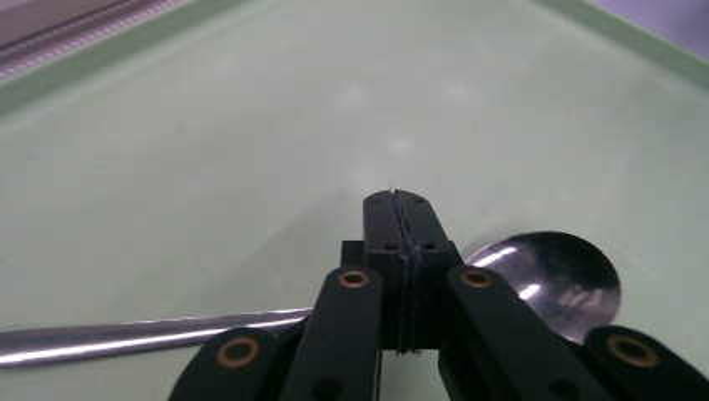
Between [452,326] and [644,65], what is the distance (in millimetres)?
213

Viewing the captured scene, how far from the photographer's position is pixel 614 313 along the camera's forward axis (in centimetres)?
10.6

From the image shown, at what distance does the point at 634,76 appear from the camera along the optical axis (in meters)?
0.193

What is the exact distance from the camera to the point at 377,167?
148mm

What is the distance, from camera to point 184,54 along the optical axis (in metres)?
0.169

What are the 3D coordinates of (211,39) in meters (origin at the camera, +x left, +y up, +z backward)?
(0.070, 0.078, -0.175)

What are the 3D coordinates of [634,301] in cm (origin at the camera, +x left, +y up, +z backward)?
(-9.8, -3.6, -12.6)

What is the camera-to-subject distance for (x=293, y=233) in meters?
0.130

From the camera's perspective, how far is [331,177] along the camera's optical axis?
143mm

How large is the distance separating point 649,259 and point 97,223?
0.204 metres

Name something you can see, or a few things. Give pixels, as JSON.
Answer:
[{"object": "spoon", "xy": [552, 276]}]

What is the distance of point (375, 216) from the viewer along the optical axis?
0.092 meters

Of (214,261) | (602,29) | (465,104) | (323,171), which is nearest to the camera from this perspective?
(214,261)

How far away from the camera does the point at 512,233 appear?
0.138 m

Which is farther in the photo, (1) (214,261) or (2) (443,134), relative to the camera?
(2) (443,134)

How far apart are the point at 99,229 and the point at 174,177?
30mm

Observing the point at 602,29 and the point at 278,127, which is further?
the point at 602,29

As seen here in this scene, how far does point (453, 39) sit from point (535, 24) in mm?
56
